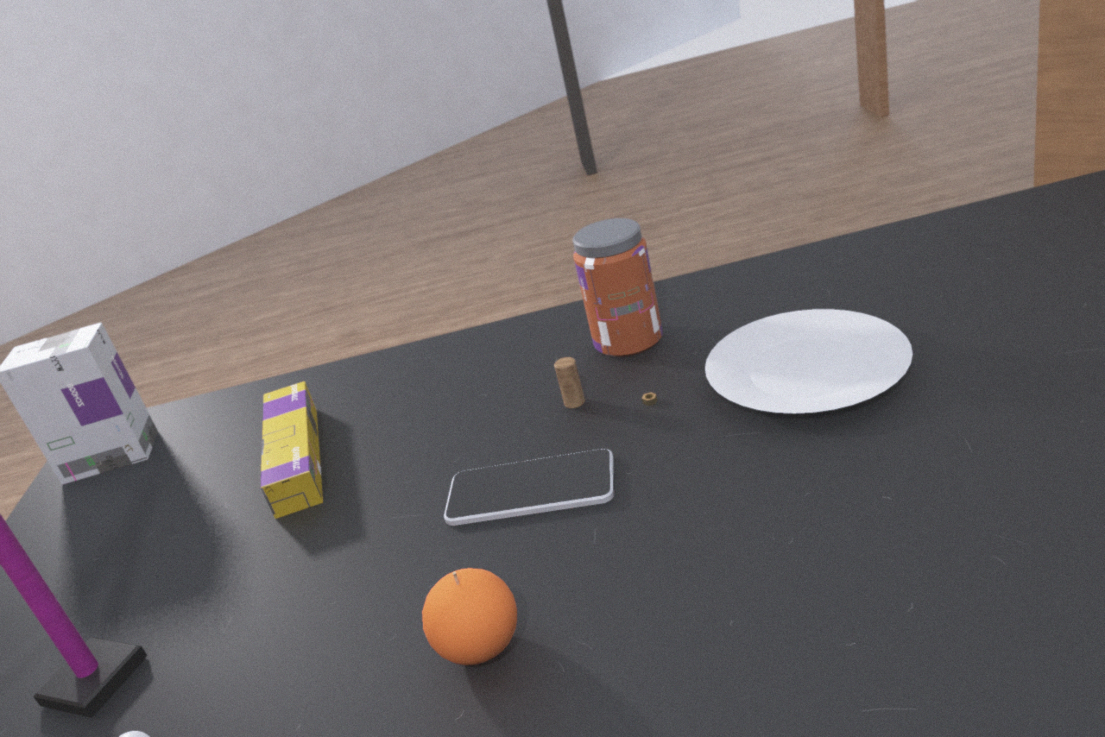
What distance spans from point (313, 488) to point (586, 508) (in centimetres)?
27.3

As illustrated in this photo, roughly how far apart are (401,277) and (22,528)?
228.3 cm

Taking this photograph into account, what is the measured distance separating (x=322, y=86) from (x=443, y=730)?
3.920 meters

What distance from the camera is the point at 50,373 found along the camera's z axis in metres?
0.977

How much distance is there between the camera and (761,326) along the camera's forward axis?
0.965 metres

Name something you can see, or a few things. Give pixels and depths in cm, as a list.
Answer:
- plate (808, 361): 90.5 cm
- box (290, 451): 90.8 cm

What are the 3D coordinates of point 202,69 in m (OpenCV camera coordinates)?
(-1.435, -1.226, 3.762)

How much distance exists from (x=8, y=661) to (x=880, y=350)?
830mm

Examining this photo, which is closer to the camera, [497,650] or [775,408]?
[497,650]

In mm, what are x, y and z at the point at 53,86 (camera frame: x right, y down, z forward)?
(-1867, -1056, 3437)

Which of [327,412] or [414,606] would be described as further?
[327,412]

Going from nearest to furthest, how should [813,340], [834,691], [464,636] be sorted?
1. [834,691]
2. [464,636]
3. [813,340]

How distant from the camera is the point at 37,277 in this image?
3557mm

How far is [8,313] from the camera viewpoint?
11.557ft

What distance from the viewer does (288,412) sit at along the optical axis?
98.0 centimetres

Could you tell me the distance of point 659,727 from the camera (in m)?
0.582

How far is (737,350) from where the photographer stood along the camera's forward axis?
0.939 meters

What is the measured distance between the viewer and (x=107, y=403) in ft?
3.295
